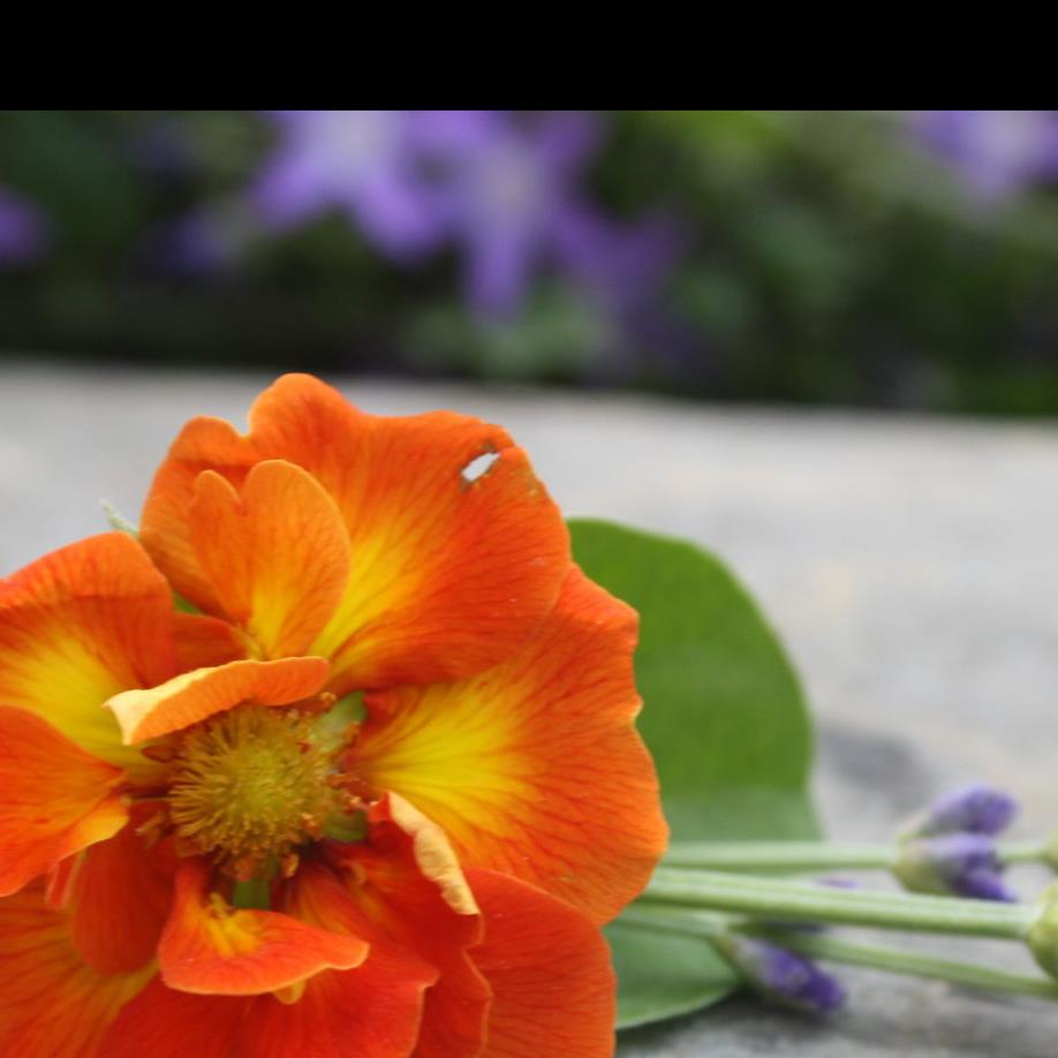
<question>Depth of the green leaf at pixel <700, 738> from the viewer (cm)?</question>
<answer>About 24.9 cm from the camera.</answer>
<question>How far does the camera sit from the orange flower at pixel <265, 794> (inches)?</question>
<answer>Maybe 8.3 in.</answer>
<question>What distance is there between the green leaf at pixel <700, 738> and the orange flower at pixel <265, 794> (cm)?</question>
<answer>Straight line: 4.7 cm.</answer>
